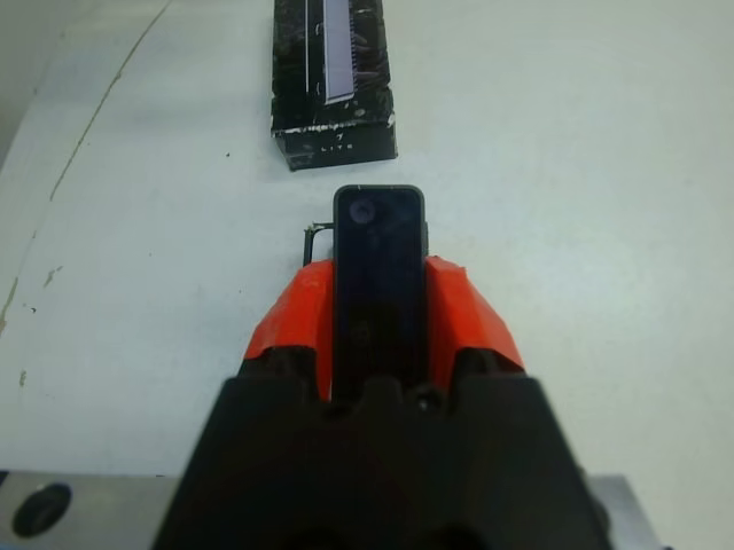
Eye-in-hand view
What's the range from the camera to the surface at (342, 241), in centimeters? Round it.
11
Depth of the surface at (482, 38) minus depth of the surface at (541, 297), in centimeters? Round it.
4
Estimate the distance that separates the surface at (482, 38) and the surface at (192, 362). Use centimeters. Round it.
22
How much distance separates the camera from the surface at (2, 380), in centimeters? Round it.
16
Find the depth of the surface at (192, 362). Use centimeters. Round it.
15
